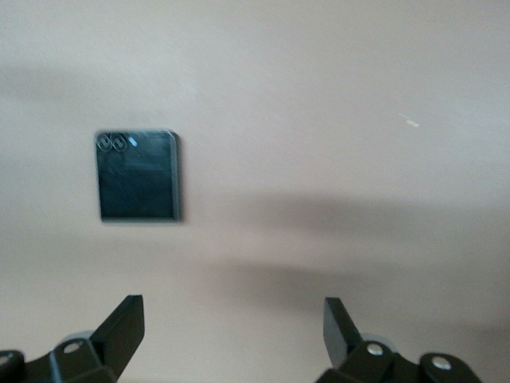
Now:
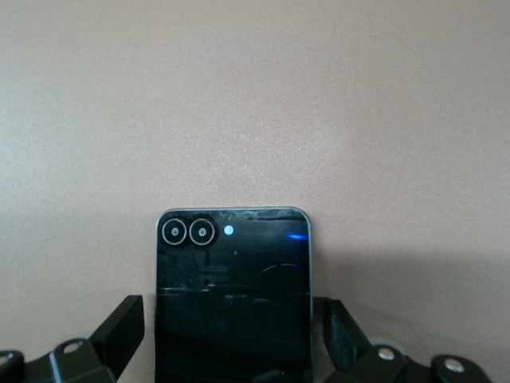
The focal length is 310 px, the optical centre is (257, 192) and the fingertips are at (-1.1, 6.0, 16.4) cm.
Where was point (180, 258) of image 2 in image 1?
[109, 158]
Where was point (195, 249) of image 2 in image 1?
[117, 153]
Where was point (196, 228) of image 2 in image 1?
[116, 141]
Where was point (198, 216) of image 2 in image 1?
[116, 134]
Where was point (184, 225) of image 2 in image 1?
[109, 139]
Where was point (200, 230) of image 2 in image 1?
[118, 142]
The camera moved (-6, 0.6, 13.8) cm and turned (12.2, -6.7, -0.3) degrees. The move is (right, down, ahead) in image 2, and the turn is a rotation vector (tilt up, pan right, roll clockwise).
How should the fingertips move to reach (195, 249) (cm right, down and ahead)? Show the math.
In image 1: (117, 153)
Lens distortion: small
Without the rotation = (117, 153) rotated by (-12.2, 6.7, 0.3) degrees = (159, 219)
Shift in x = 159 - 195 = -36 px
Pixels from centre = 159 - 257 = -98 px
Depth = (focal length * move right - pixels from centre * move ahead) / shift = (310 * (-6) - (-98) * 13.8) / (-36) = (-1860 - (-1352.4)) / (-36) = -507.6 / (-36) = 14.1 cm
Right of the camera = (x - centre x) * depth / focal length = (195 - 257) * 14.1 / 310 = -2.8 cm
Down from the camera = (y - centre y) * depth / focal length = (249 - 192) * 14.1 / 310 = 2.6 cm
Offset = (right, down, depth) - fingertips = (-2.8, 2.6, 14.1) - (-1.1, 6.0, 16.4) = (-1.7, -3.4, -2.3) cm
If I closed now, would that point be between the fingertips? no
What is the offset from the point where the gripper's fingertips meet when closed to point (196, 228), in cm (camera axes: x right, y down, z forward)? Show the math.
In image 1: (116, 141)
Lens distortion: small
Without the rotation = (116, 141) rotated by (-12.2, 6.7, 0.3) degrees = (159, 208)
Shift in x = 159 - 196 = -37 px
Pixels from centre = 159 - 257 = -98 px
Depth = (focal length * move right - pixels from centre * move ahead) / shift = (310 * (-6) - (-98) * 13.8) / (-37) = (-1860 - (-1352.4)) / (-37) = -507.6 / (-37) = 13.7 cm
Right of the camera = (x - centre x) * depth / focal length = (196 - 257) * 13.7 / 310 = -2.7 cm
Down from the camera = (y - centre y) * depth / focal length = (228 - 192) * 13.7 / 310 = 1.6 cm
Offset = (right, down, depth) - fingertips = (-2.7, 1.6, 13.7) - (-1.1, 6.0, 16.4) = (-1.6, -4.4, -2.7) cm
If I closed now, would that point be between the fingertips? no
